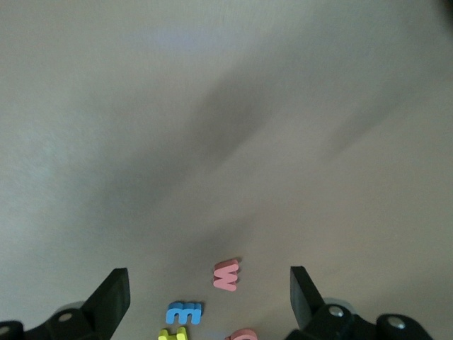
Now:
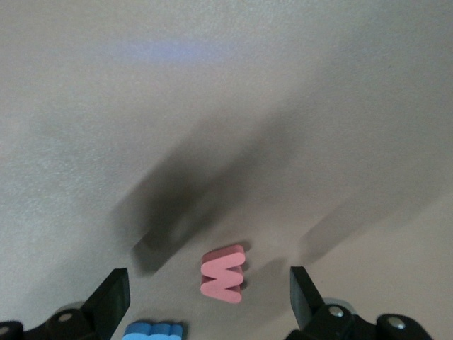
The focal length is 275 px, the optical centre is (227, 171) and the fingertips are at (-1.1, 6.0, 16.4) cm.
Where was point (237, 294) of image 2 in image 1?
[234, 286]
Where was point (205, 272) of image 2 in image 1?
[216, 274]
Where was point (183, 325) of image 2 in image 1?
[202, 303]
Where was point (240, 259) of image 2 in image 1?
[236, 267]
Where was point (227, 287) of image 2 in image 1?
[228, 282]
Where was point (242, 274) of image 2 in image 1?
[236, 275]
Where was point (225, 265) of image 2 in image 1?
[227, 270]
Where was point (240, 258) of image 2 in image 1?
[236, 267]
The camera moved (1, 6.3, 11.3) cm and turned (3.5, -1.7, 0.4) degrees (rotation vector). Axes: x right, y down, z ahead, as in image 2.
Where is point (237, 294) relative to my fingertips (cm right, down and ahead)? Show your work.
Match in image 1: (234, 286)
Lens distortion: small
With the camera's turn undone = (234, 286) rotated by (-3.5, 1.7, -0.4) degrees = (243, 306)
Shift in y = 306 - 294 = 12 px
Pixels from centre = 306 - 171 = 135 px
Depth = (focal length * move down - pixels from centre * move ahead) / shift = (275 * 6.3 - 135 * 11.3) / 12 = (1732.5 - 1525.5) / 12 = 207 / 12 = 17.2 cm
Right of the camera = (x - centre x) * depth / focal length = (237 - 227) * 17.2 / 275 = 0.6 cm
Down from the camera = (y - centre y) * depth / focal length = (294 - 171) * 17.2 / 275 = 7.7 cm
Offset = (right, down, depth) - fingertips = (0.6, 7.7, 17.2) - (-1.1, 6.0, 16.4) = (1.7, 1.7, 0.8) cm
Would the fingertips close on that exact spot? maybe
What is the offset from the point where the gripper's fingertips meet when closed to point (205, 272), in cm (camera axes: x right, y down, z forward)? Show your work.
Match in image 1: (216, 274)
Lens distortion: small
With the camera's turn undone = (216, 274) rotated by (-3.5, 1.7, -0.4) degrees = (225, 294)
Shift in y = 294 - 272 = 22 px
Pixels from centre = 294 - 171 = 123 px
Depth = (focal length * move down - pixels from centre * move ahead) / shift = (275 * 6.3 - 123 * 11.3) / 22 = (1732.5 - 1389.9) / 22 = 342.6 / 22 = 15.6 cm
Right of the camera = (x - centre x) * depth / focal length = (205 - 227) * 15.6 / 275 = -1.2 cm
Down from the camera = (y - centre y) * depth / focal length = (272 - 171) * 15.6 / 275 = 5.7 cm
Offset = (right, down, depth) - fingertips = (-1.2, 5.7, 15.6) - (-1.1, 6.0, 16.4) = (-0.1, -0.3, -0.8) cm
Would the fingertips close on that exact spot? yes
